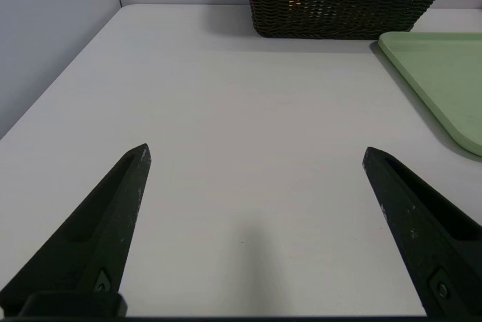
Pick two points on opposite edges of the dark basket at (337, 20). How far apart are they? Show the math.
Physical span ~ 23.8 cm
Edges: (252, 20), (417, 20)
Span in pixels = 417 - 252 = 165 px
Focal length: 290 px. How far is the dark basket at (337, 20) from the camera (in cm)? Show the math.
Depth = focal length * physical span / span in pixels = 290 * 23.8 / 165 = 41.8 cm
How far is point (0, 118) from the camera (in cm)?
28.4
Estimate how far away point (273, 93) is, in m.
0.326
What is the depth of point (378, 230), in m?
0.201
